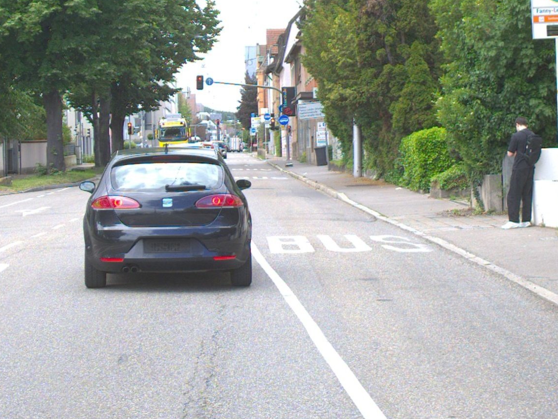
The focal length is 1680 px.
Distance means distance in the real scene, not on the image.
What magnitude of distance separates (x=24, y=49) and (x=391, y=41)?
86.5ft

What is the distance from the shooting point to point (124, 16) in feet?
230

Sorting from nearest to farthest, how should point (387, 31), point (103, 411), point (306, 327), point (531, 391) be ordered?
1. point (103, 411)
2. point (531, 391)
3. point (306, 327)
4. point (387, 31)

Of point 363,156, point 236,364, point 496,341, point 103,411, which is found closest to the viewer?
point 103,411

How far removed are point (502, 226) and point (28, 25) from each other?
46539 millimetres

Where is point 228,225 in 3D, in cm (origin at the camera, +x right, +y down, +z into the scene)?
(-49, 15, 1628)

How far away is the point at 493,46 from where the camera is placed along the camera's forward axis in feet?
97.3

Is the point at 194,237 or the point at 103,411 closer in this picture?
the point at 103,411

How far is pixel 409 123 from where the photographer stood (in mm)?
46226

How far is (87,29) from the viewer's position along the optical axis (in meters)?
68.1

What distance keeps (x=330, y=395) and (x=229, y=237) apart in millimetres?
6809

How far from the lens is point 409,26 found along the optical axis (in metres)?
46.5

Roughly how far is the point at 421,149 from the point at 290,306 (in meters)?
30.6

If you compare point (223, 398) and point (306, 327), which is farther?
point (306, 327)

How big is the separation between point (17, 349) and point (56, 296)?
4034 millimetres

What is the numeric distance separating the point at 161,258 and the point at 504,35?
15.1 meters

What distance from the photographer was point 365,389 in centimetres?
974

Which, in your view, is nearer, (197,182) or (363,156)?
(197,182)

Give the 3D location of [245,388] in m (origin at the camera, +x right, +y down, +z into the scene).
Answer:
(-0.19, 1.03, 9.76)

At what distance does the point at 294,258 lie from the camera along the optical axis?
20.4 m

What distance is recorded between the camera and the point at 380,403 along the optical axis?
9.30 meters

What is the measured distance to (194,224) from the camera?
1626cm

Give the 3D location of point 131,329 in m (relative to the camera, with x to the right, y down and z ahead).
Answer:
(-1.13, 0.91, 12.86)
